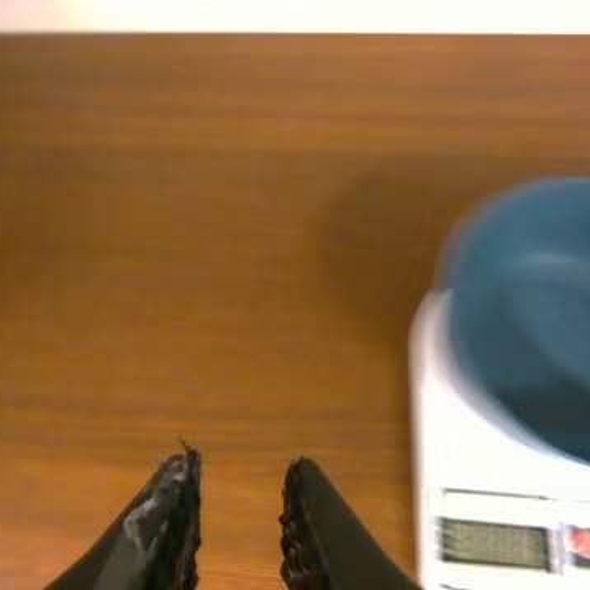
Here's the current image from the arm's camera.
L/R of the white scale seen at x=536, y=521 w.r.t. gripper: right
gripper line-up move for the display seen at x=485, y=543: right: 13.8 centimeters and down: 19.4 centimeters
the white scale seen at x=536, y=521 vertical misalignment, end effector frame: down: 18.4 centimeters
